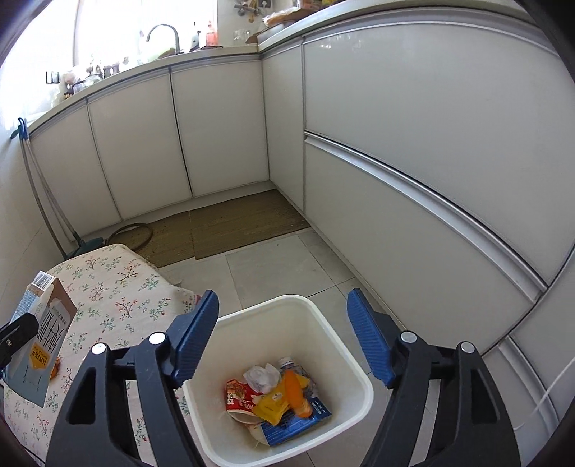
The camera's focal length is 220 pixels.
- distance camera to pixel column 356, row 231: 55.8 centimetres
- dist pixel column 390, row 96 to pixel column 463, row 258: 30.9 centimetres
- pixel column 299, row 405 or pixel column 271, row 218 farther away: pixel column 271, row 218
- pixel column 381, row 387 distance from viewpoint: 41.3 centimetres
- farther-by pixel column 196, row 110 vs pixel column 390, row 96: 47.4 centimetres
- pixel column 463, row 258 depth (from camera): 26.8 centimetres
